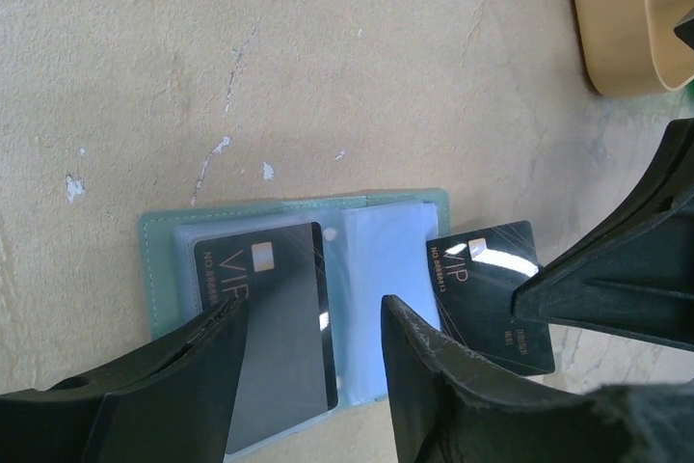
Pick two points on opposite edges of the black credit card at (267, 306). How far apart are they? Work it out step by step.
Real size ~ 8.3 cm
Endpoints: (255, 232), (288, 428)
Size in pixels = sqrt((288 - 255)**2 + (428 - 232)**2) = 199 px
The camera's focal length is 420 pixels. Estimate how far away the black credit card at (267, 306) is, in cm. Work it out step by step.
Depth = focal length * real size / size in pixels = 420 * 8.3 / 199 = 17.5 cm
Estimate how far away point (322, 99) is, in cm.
18.6
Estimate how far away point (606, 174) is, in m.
0.32
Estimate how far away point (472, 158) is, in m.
0.24
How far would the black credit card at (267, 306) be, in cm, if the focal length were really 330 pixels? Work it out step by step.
Depth = focal length * real size / size in pixels = 330 * 8.3 / 199 = 13.8 cm
